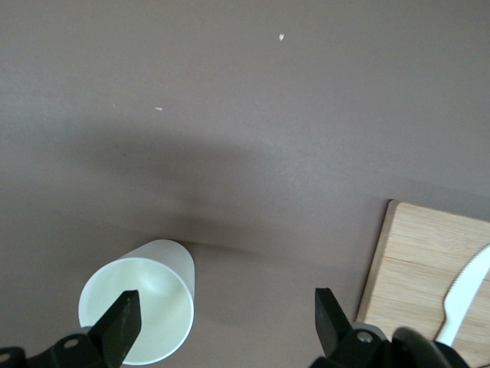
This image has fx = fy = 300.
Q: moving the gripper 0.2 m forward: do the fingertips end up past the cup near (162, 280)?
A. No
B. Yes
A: B
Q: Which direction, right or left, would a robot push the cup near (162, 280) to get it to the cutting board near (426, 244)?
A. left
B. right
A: B
